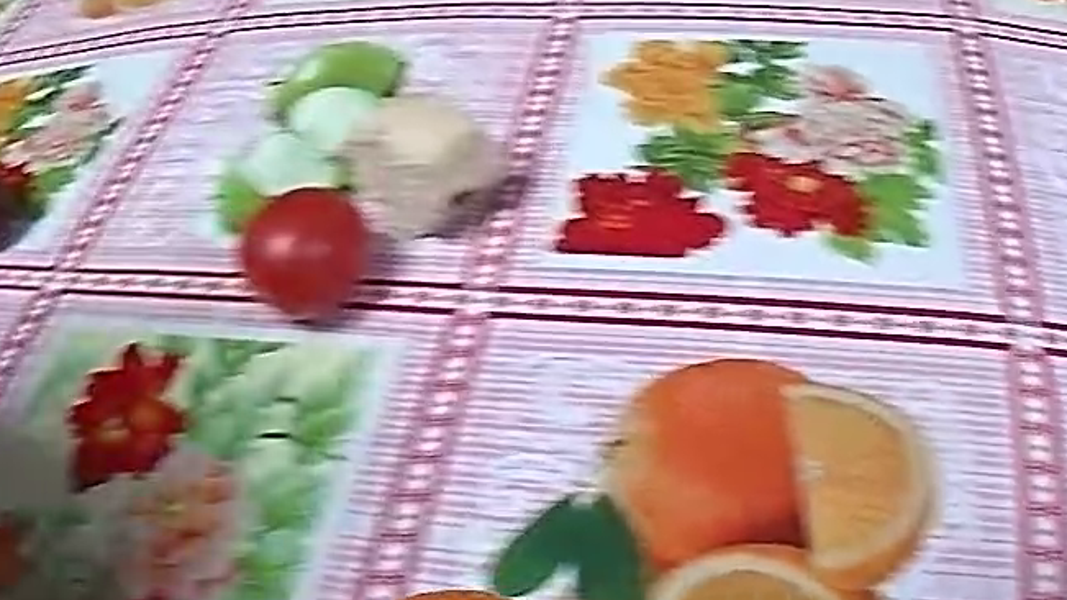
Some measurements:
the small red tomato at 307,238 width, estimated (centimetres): 2.8
